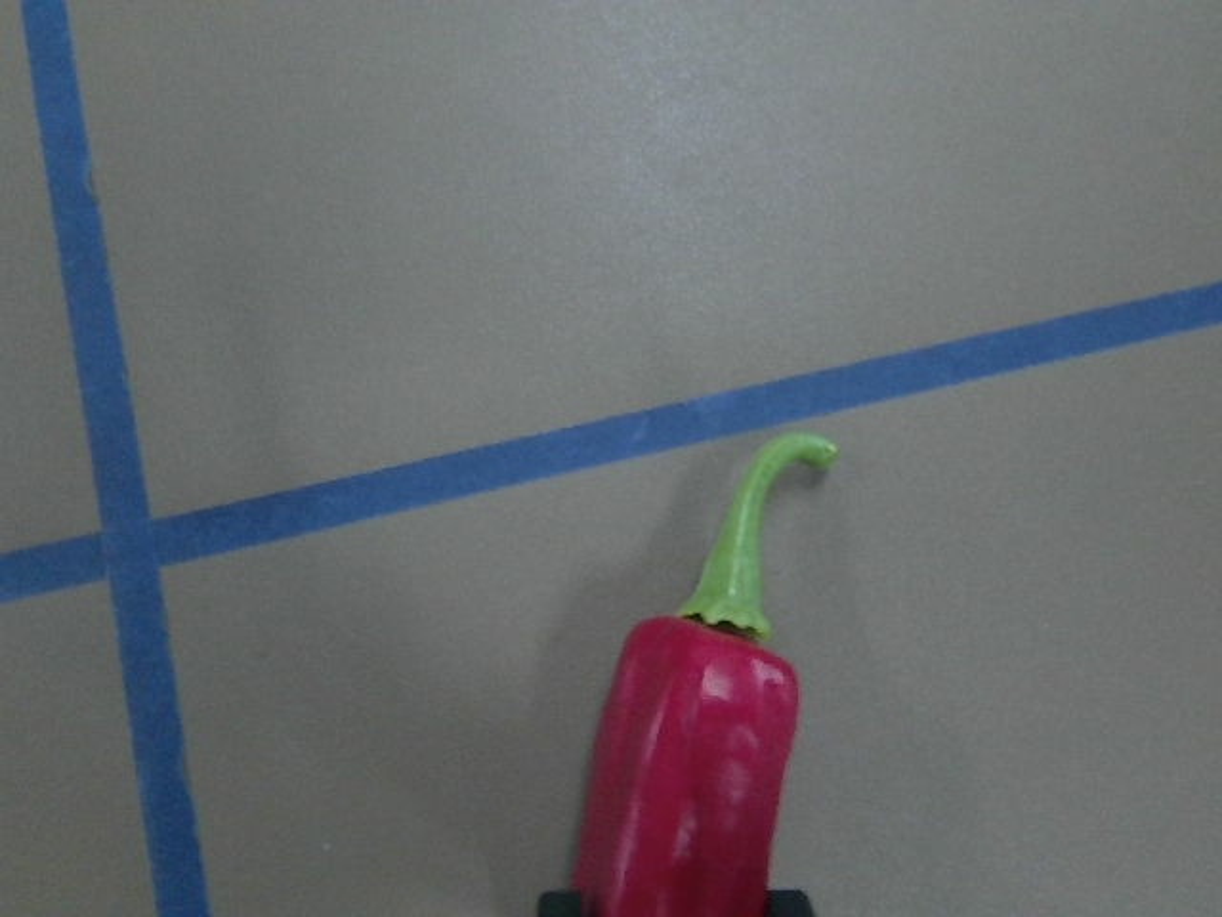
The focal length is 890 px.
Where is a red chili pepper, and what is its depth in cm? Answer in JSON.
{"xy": [697, 726], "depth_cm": 15.0}
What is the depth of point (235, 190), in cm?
19.8
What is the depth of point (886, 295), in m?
0.204
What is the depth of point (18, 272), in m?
0.192
